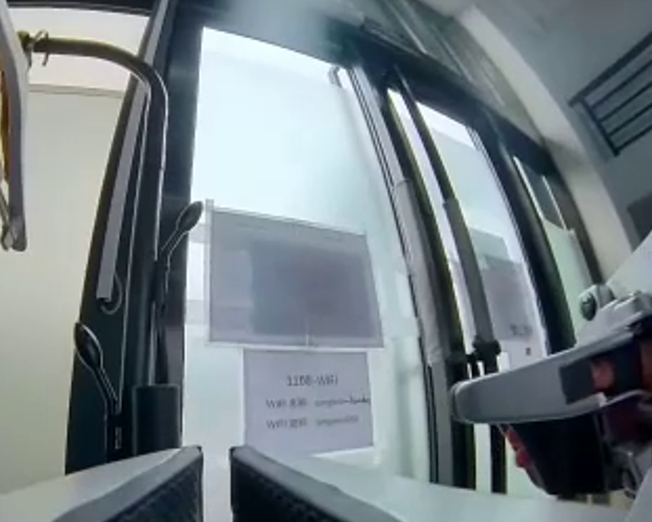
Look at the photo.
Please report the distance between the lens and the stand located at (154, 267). About 9.5 inches from the camera.
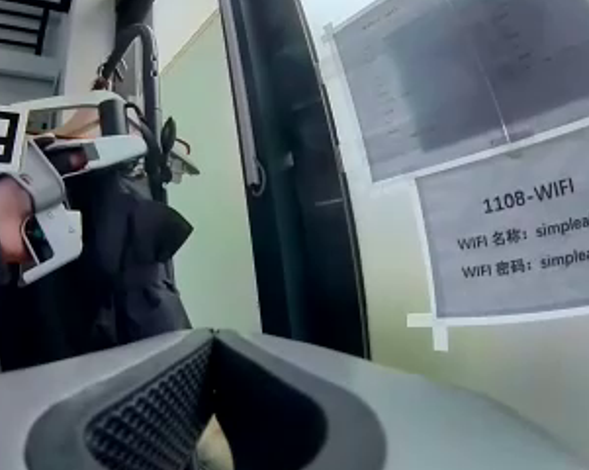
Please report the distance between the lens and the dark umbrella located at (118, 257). About 9.7 inches from the camera.
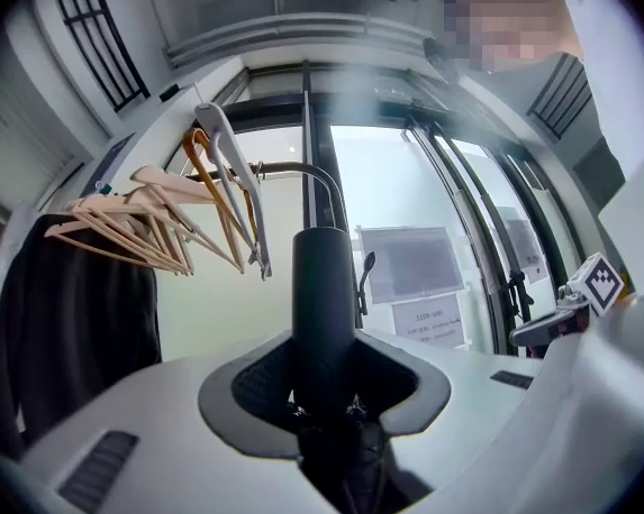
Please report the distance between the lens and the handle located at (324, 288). About 3.6 inches from the camera.
